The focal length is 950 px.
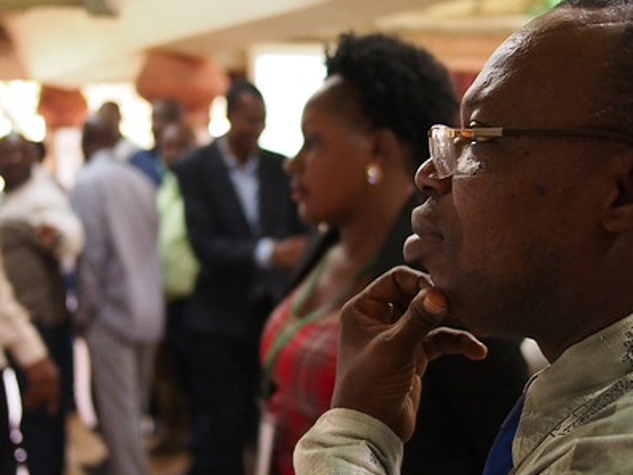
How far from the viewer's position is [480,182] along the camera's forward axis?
92 centimetres

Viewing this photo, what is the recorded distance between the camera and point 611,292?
87 centimetres

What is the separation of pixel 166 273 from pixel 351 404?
3709 mm

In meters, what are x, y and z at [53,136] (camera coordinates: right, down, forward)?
(-2.54, -0.98, 9.09)

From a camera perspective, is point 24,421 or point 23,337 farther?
point 24,421

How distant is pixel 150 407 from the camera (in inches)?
215

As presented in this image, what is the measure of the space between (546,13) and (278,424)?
1.24 metres

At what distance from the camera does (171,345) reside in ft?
16.0

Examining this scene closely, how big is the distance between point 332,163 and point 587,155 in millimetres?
1043

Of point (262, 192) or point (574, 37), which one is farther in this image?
point (262, 192)

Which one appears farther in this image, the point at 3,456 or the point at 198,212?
the point at 198,212

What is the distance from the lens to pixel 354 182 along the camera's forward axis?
73.3 inches

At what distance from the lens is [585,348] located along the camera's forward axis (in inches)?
33.8

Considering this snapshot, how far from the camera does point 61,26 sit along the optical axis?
8488 millimetres

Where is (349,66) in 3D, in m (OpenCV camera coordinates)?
(0.07, -0.34, 1.88)

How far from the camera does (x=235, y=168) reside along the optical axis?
3.93 metres

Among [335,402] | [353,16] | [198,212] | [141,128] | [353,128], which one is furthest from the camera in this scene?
[141,128]

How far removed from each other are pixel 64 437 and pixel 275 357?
8.46 feet

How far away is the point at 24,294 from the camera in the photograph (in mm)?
3860

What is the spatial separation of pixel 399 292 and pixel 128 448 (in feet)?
10.0

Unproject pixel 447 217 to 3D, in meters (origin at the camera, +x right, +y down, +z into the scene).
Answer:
(0.14, -0.02, 0.98)

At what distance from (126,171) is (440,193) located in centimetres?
324

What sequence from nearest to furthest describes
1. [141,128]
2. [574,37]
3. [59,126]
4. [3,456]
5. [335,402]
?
1. [574,37]
2. [335,402]
3. [3,456]
4. [59,126]
5. [141,128]
